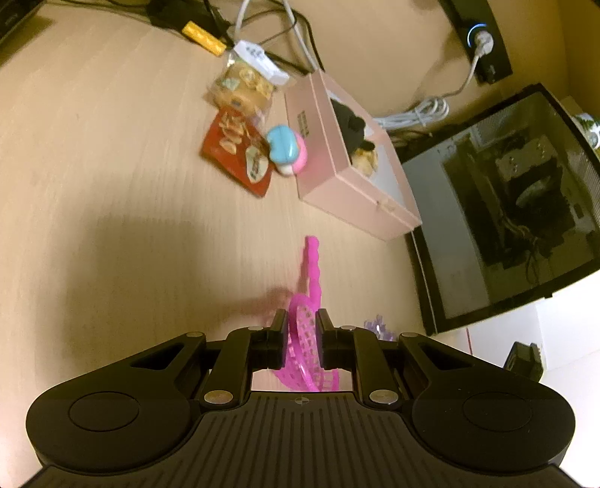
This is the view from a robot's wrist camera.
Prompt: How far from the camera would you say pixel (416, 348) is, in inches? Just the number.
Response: 3.2

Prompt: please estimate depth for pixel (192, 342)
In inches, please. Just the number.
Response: 3.3

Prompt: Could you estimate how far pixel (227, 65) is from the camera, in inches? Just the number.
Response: 11.1

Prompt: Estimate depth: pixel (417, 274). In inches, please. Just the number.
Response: 19.3

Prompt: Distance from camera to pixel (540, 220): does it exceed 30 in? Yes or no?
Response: No

